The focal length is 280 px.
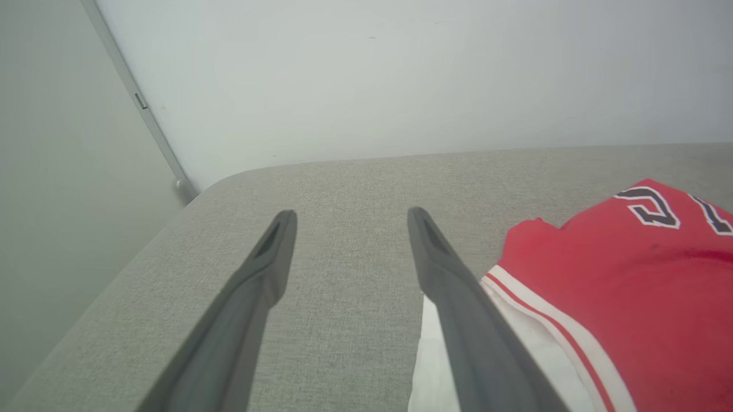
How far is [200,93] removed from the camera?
0.615 m

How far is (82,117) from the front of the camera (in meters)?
0.502

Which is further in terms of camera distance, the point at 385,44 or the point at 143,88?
the point at 143,88

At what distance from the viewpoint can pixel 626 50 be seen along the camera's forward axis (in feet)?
1.594

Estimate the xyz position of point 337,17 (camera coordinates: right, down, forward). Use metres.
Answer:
(-0.054, -0.328, 0.509)

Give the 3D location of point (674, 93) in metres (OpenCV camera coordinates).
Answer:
(0.603, -0.200, 0.513)

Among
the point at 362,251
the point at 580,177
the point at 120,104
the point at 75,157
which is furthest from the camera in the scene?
the point at 120,104

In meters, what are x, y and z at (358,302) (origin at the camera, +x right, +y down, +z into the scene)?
(-0.006, 0.088, 0.229)

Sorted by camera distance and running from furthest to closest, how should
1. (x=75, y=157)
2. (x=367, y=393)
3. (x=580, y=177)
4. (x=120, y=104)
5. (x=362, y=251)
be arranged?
(x=120, y=104) → (x=75, y=157) → (x=580, y=177) → (x=362, y=251) → (x=367, y=393)

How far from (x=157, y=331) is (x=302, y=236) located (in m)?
0.152

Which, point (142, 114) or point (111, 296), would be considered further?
point (142, 114)

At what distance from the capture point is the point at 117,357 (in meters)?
0.224

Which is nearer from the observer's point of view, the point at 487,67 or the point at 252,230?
the point at 252,230

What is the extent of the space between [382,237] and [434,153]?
39.9cm

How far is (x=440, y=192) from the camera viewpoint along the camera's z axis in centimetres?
33.8

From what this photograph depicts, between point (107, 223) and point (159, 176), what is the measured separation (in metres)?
0.166

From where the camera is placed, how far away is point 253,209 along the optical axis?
0.374 m

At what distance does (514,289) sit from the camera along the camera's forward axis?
0.697ft

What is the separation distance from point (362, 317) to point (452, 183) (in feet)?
0.674

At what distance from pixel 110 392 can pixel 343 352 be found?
18.5 cm

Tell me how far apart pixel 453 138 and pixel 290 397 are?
0.559m

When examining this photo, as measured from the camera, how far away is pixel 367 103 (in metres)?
0.593

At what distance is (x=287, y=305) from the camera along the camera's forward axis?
236 mm
